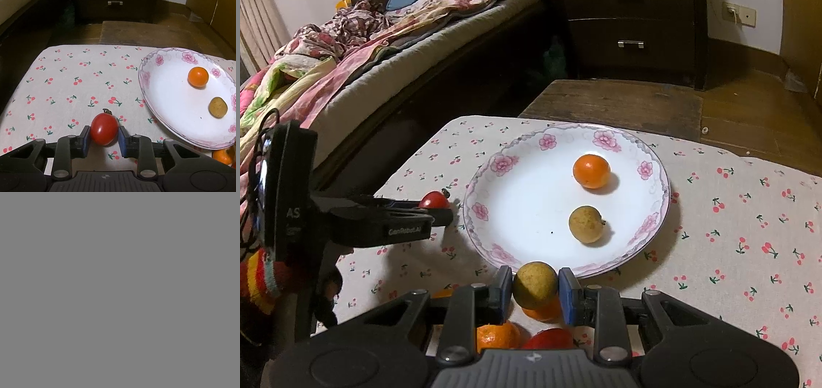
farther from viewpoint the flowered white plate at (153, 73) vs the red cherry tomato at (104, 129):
The flowered white plate.
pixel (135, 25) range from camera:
38.5 centimeters.
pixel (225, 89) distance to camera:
21.1 centimeters.
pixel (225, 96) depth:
20.7 centimeters.
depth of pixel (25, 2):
27.0 centimeters.
